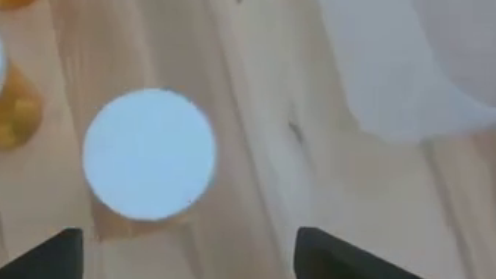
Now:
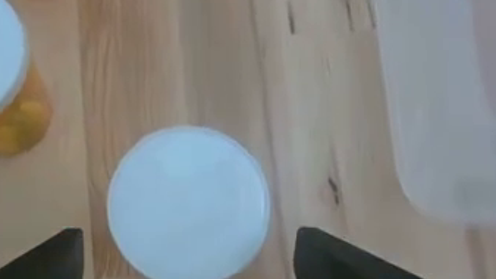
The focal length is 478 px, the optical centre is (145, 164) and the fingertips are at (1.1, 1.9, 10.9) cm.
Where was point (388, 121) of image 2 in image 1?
[335, 62]
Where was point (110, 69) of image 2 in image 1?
[86, 61]
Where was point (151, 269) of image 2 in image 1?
[126, 207]
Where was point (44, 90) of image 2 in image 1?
[32, 88]
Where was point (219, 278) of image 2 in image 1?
[187, 204]
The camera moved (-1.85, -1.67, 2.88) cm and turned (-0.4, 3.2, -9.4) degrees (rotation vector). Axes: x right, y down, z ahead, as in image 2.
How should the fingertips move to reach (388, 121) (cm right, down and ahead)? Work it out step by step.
Same point in image 1: (335, 62)
Lens distortion: small
With the camera's turn undone = (335, 62) rotated by (0.4, -3.2, 9.4) degrees = (319, 90)
Disparity in x = 319 - 388 = -69 px
Pixels from centre = 319 - 145 = 174 px
Depth = (focal length × move right - pixels from centre × move ahead) / disparity = (478 × (-1.85) - 174 × 2.88) / (-69) = (-884.3 - 501.12) / (-69) = -1385.42 / (-69) = 20.1 cm
Right of the camera = (x - centre x) × depth / focal length = (388 - 145) × 20.1 / 478 = 10.2 cm
Down from the camera = (y - centre y) × depth / focal length = (121 - 164) × 20.1 / 478 = -1.8 cm
Offset = (right, down, depth) - fingertips = (10.2, -1.8, 20.1) - (1.1, 1.9, 10.9) = (9.1, -3.7, 9.2) cm
Would the fingertips close on that exact spot? no
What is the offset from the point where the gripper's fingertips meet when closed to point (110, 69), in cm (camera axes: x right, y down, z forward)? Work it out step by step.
Same point in image 1: (86, 61)
Lens distortion: small
With the camera's turn undone = (86, 61) rotated by (0.4, -3.2, 9.4) degrees = (77, 46)
Disparity in x = 77 - 110 = -33 px
Pixels from centre = 77 - 145 = -68 px
Depth = (focal length × move right - pixels from centre × move ahead) / disparity = (478 × (-1.85) - (-68) × 2.88) / (-33) = (-884.3 - (-195.84)) / (-33) = -688.46 / (-33) = 20.9 cm
Right of the camera = (x - centre x) × depth / focal length = (110 - 145) × 20.9 / 478 = -1.5 cm
Down from the camera = (y - centre y) × depth / focal length = (69 - 164) × 20.9 / 478 = -4.2 cm
Offset = (right, down, depth) - fingertips = (-1.5, -4.2, 20.9) - (1.1, 1.9, 10.9) = (-2.6, -6.1, 10.0) cm
Would the fingertips close on that exact spot? no
